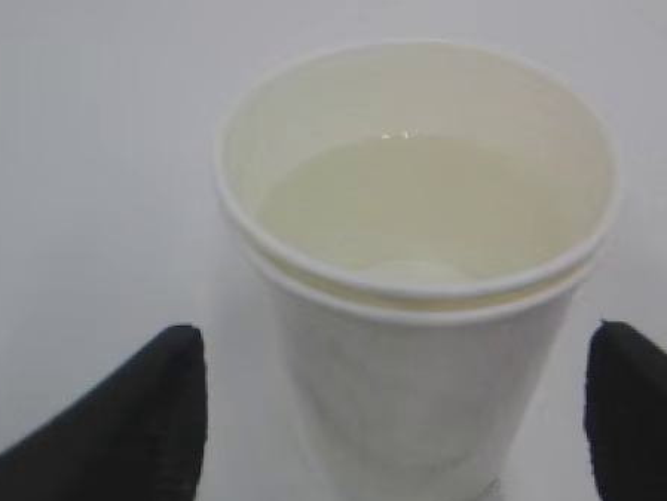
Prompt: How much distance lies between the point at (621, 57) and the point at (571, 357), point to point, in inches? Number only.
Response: 6.9

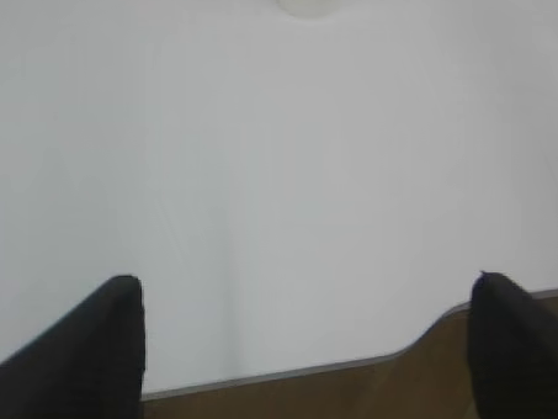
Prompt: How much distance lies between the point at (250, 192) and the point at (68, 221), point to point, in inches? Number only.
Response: 4.7

